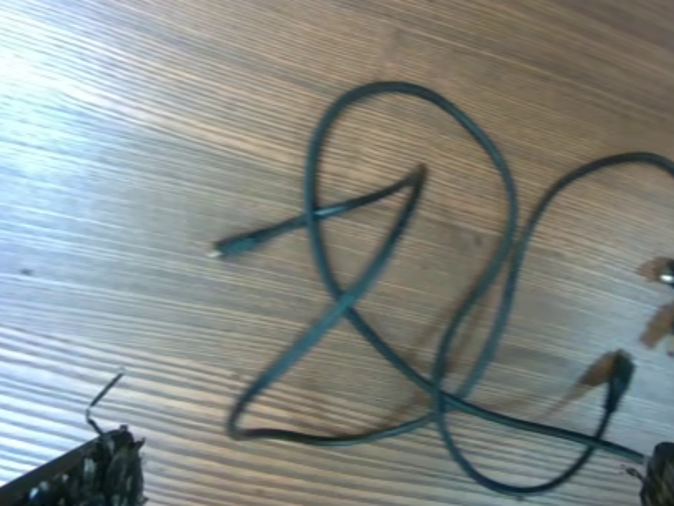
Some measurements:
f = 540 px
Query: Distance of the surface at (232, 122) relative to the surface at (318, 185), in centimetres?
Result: It's about 5.9cm.
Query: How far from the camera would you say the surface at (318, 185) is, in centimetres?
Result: Somewhere near 32.2cm.
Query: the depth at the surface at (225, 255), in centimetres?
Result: Close to 31.8cm.
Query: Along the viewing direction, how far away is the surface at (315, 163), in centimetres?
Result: Around 32.1cm.
